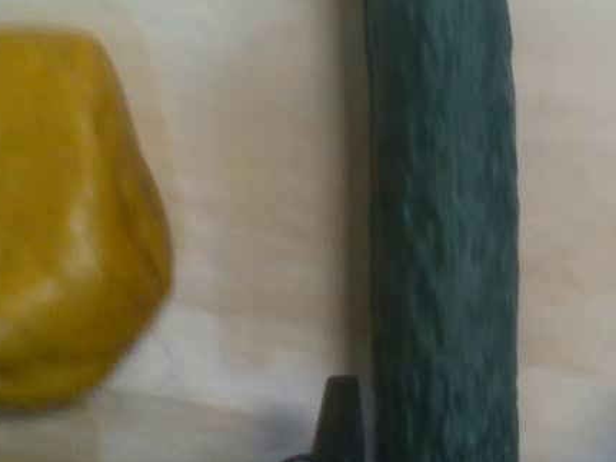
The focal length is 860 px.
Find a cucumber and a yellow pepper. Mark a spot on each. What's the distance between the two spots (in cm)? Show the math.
Cucumber: at (443, 235), depth ≈ 19.7 cm
Yellow pepper: at (40, 212), depth ≈ 18.8 cm
Gap in the image plane ≈ 8.8 cm
Depth gap = 19.7 - 18.8 = 0.9 cm
Distance = √(gap in the image plane² + depth gap²) = √(8.8² + 0.9²) = 8.8 cm
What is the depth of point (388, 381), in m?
0.197
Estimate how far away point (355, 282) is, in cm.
23.5
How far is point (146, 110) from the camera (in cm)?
24.3
